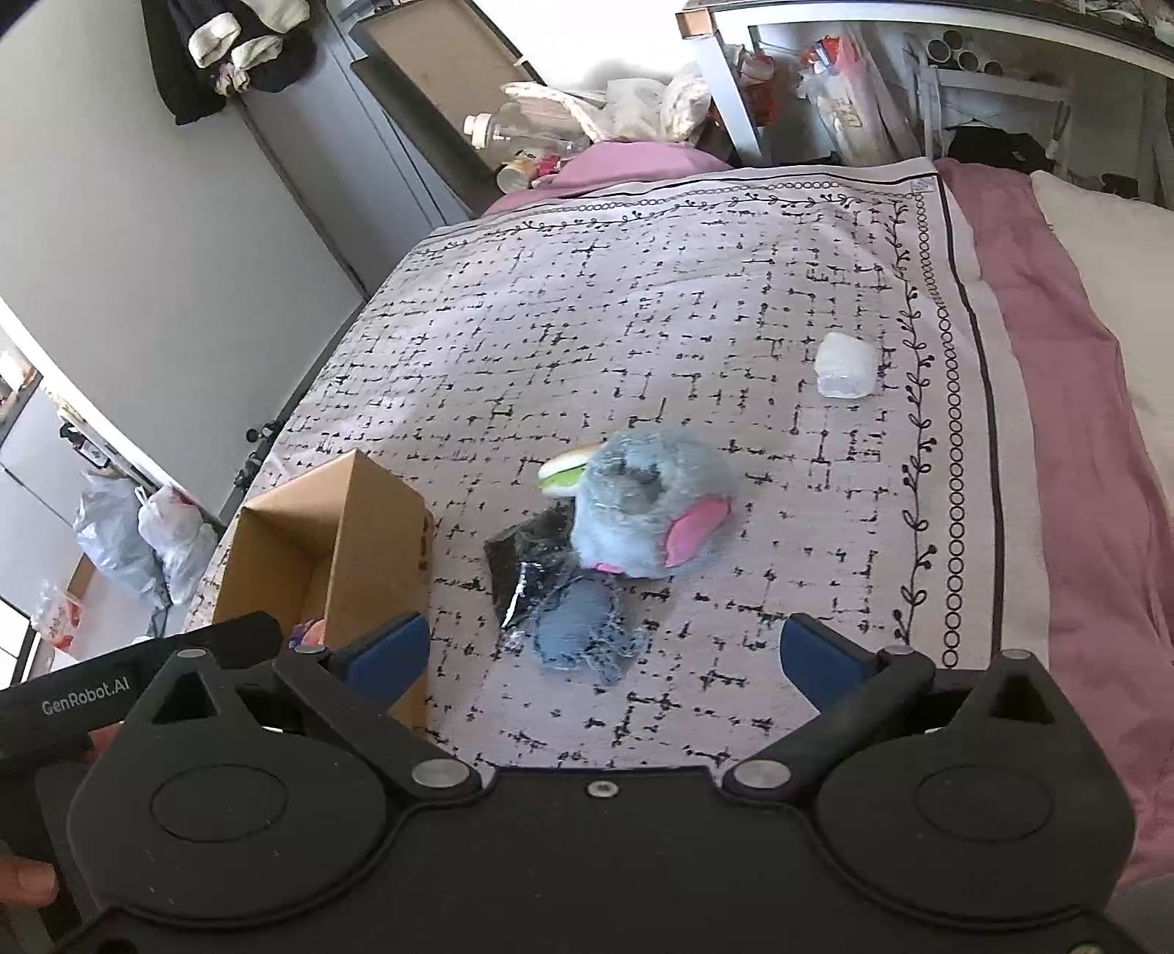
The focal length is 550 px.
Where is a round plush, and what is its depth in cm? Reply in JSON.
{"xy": [654, 498], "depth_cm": 29.1}
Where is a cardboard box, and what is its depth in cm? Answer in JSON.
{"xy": [320, 548], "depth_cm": 44.1}
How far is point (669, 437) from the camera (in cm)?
30.5
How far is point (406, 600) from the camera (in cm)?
35.2
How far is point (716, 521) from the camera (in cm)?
29.8
